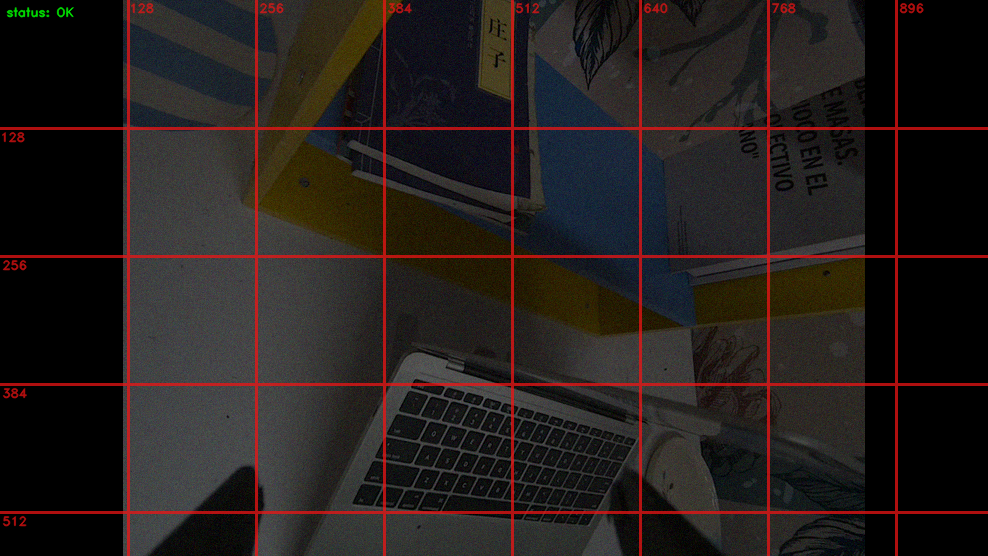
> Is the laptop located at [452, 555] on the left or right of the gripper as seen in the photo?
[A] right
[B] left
A
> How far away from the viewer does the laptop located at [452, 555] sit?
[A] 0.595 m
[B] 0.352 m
B
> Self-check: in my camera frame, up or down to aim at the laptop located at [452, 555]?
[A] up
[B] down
B
